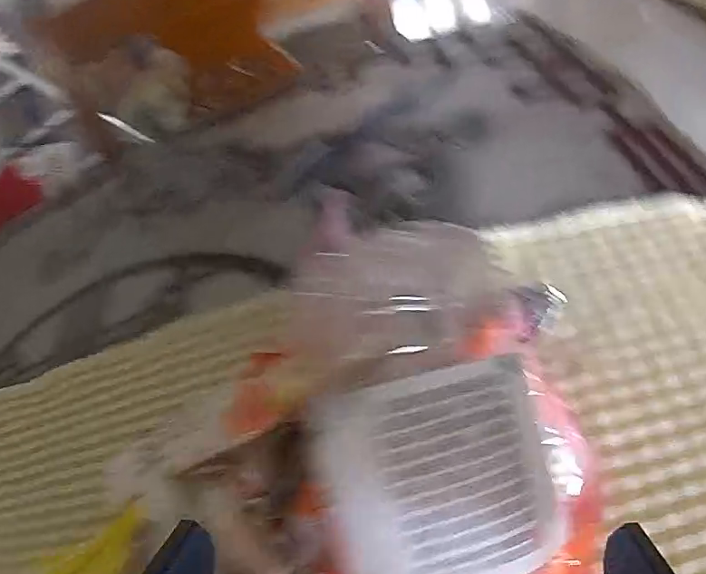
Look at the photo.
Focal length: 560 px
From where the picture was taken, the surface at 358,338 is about 7.6 in away.
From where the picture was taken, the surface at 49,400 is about 13.4 in away.
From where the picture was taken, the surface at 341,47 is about 23.4 in away.
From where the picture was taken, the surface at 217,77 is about 24.1 in away.
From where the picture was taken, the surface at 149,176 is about 20.9 in away.
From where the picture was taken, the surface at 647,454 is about 7.5 in away.
